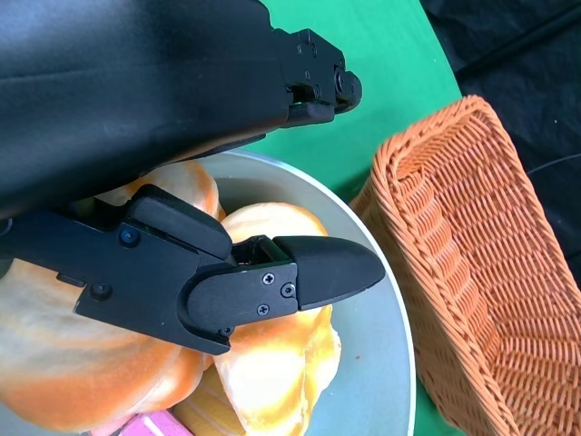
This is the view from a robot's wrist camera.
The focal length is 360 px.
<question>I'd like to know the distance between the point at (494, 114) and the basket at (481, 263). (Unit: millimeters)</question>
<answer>approximately 152 millimeters</answer>
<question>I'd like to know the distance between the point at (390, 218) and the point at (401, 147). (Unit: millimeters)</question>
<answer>approximately 53 millimeters</answer>
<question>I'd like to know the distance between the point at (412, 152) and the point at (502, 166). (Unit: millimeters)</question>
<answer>approximately 137 millimeters</answer>
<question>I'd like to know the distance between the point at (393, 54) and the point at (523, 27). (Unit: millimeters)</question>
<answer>approximately 437 millimeters</answer>
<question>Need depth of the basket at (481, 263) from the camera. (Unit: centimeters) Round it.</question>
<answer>approximately 37 centimeters</answer>
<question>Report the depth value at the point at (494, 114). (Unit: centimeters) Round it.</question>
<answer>approximately 33 centimeters</answer>
